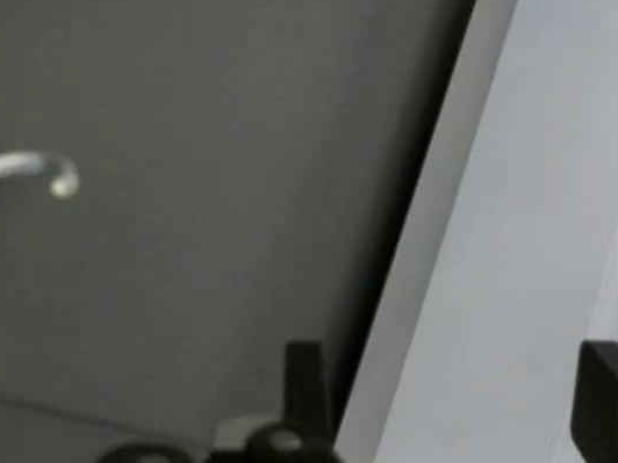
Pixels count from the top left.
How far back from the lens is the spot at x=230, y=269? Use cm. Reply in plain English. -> From where the picture was taken, the spot at x=230, y=269 is about 23.9 cm away.
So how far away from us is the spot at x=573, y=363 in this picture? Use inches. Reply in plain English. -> The range from the camera to the spot at x=573, y=363 is 10.7 in.
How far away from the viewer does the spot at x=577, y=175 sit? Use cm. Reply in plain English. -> The spot at x=577, y=175 lies at roughly 29.6 cm from the camera.
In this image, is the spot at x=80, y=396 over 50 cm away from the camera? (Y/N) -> N
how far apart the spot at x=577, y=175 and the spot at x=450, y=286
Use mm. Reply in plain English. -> The real-world distance between the spot at x=577, y=175 and the spot at x=450, y=286 is approximately 57 mm.
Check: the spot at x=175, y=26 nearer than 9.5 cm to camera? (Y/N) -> N
